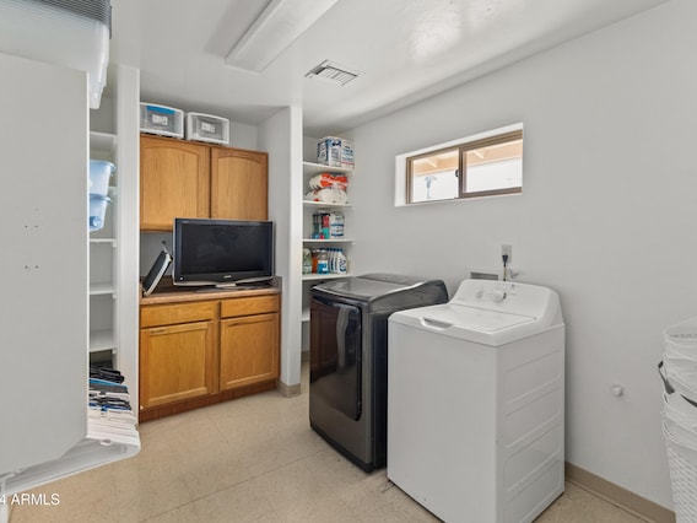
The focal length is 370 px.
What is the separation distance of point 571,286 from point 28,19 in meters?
2.33

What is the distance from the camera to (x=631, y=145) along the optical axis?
173cm

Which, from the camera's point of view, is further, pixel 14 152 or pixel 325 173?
pixel 325 173

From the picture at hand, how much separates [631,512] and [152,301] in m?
3.08

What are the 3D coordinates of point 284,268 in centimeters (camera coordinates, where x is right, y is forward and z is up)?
(-56, 324, -6)

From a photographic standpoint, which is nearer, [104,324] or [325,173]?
[104,324]

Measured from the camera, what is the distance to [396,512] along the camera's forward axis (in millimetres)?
1793

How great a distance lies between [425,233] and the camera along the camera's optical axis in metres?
2.87

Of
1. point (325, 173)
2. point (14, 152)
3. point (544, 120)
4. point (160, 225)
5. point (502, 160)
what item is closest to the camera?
point (14, 152)

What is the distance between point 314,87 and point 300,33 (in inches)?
32.1

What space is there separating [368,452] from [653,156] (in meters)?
2.12

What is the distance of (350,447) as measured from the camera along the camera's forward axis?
2.22 metres

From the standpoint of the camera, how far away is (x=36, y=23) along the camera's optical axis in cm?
83

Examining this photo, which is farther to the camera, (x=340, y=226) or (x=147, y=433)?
(x=340, y=226)

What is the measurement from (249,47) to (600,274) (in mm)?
2268

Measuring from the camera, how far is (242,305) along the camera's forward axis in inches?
121

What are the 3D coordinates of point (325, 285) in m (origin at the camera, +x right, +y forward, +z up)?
(-0.16, 2.61, -0.17)

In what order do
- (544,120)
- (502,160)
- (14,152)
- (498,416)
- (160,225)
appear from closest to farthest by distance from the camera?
(14,152), (498,416), (544,120), (502,160), (160,225)

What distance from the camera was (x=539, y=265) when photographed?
2105 millimetres

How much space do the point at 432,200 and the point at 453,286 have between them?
2.31 feet

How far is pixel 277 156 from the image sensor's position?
10.9 feet

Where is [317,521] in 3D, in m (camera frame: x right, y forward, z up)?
(-0.14, 1.74, -1.23)

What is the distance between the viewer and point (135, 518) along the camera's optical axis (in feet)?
5.86
